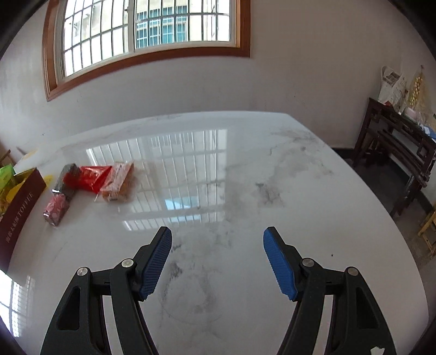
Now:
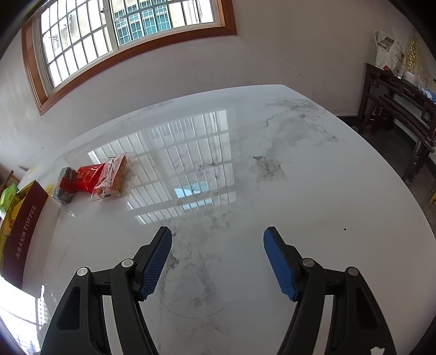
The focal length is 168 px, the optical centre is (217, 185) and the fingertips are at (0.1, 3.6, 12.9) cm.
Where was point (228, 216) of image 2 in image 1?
[230, 235]
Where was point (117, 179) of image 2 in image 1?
[124, 185]
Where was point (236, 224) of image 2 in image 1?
[237, 243]
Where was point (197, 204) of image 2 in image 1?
[201, 219]
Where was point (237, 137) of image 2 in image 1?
[242, 162]
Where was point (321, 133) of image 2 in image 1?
[319, 166]
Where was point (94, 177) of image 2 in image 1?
[99, 178]
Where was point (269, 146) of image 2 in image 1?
[271, 174]
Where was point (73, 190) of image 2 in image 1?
[76, 187]
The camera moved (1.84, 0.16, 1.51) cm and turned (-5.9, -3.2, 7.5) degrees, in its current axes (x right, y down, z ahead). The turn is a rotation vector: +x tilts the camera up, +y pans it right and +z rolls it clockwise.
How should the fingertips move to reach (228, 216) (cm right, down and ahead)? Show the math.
Same point in image 1: (230, 235)
Lens distortion: too large to triangulate
Depth ≈ 15.5 cm
Right of the camera = (x − centre x) × depth / focal length = (228 − 217) × 15.5 / 168 = 1.0 cm
Down from the camera = (y − centre y) × depth / focal length = (216 − 185) × 15.5 / 168 = 2.9 cm
From the fingertips = (right, down, depth) − fingertips = (1.0, 2.9, 15.5) − (0.1, 3.6, 12.9) = (0.9, -0.7, 2.6) cm
Between the fingers? no
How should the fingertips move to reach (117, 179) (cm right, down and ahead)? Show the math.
Same point in image 1: (124, 185)
Lens distortion: too large to triangulate
Depth ≈ 19.5 cm
Right of the camera ≈ -13.2 cm
Down from the camera ≈ -0.8 cm
From the fingertips = (right, down, depth) − fingertips = (-13.2, -0.8, 19.5) − (0.1, 3.6, 12.9) = (-13.3, -4.4, 6.6) cm
Between the fingers? no
